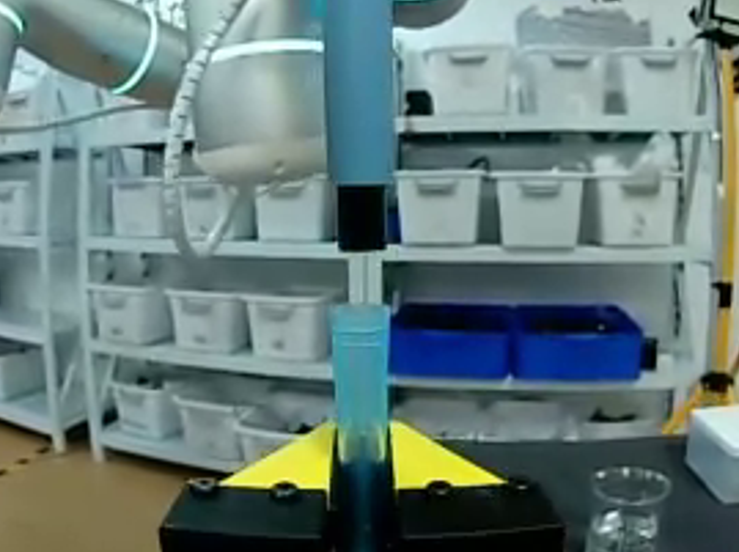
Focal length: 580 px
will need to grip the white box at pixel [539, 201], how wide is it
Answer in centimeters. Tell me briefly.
The white box at pixel [539, 201] is roughly 24.9 cm across.
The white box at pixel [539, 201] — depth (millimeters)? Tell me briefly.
The white box at pixel [539, 201] sits 1700 mm from the camera.
